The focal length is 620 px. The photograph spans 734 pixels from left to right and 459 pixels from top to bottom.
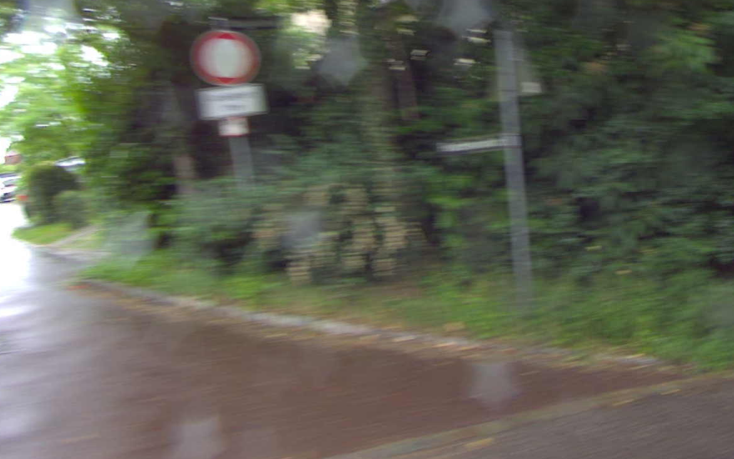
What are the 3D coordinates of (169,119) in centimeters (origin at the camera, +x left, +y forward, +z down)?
(274, 851, -147)

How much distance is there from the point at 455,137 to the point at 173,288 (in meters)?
3.49

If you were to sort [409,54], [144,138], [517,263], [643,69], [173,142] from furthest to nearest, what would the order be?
[144,138] → [173,142] → [409,54] → [643,69] → [517,263]

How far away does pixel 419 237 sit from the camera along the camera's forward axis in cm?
721

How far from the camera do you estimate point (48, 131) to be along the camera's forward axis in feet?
44.0

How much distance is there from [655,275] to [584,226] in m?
0.93

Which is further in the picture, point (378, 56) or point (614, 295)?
point (378, 56)

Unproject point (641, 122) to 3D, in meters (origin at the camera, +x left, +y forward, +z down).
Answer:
(-2.96, 6.60, -1.11)

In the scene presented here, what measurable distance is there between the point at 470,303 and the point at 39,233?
35.4 ft

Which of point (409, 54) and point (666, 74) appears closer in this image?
point (666, 74)

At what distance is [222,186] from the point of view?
8.98 metres

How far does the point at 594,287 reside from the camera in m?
6.69

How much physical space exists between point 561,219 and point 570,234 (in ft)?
2.02

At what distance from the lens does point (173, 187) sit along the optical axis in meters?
9.13

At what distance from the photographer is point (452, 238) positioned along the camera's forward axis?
21.3 feet

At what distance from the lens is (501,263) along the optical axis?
6.98 m

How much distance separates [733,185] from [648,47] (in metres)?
2.07

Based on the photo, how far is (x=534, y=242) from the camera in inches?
270

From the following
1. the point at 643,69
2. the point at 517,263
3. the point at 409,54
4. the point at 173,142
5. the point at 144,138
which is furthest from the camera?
the point at 144,138

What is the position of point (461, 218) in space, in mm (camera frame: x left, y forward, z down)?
(-1105, 7224, -123)

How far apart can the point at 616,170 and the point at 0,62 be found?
527 inches

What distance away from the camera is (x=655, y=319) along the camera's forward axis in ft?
19.5

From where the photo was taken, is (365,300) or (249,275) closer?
(365,300)
